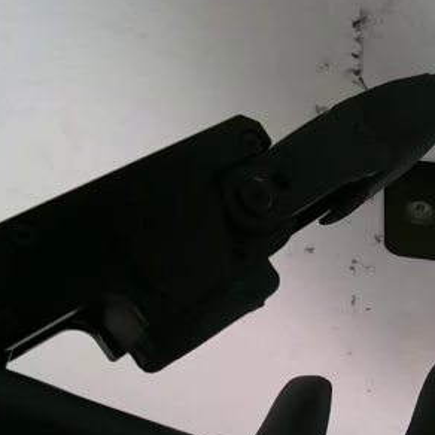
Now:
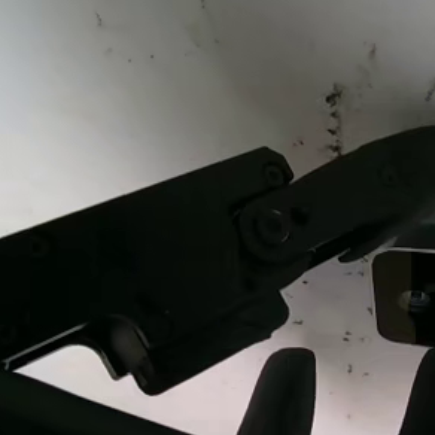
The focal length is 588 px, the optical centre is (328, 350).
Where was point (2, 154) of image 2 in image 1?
[56, 70]
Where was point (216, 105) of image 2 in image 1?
[255, 27]
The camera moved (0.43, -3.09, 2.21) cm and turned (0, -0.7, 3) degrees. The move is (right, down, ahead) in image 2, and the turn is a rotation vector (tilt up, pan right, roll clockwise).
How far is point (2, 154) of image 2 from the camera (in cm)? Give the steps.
In image 1: (56, 70)
Lens distortion: too large to triangulate
Depth ≈ 17.7 cm
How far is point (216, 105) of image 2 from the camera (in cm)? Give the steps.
In image 1: (255, 27)
Lens distortion: small
With the camera's turn undone = (255, 27) rotated by (0, 0.7, -3) degrees = (246, 32)
Parallax in y = 32 - 105 = -73 px
Pixels from centre = 32 - 350 = -318 px
Depth = (focal length * move down - pixels from centre * move ahead) / parallax = (588 * (-3.09) - (-318) * 2.21) / (-73) = (-1816.92 - (-702.78)) / (-73) = -1114.14 / (-73) = 15.3 cm
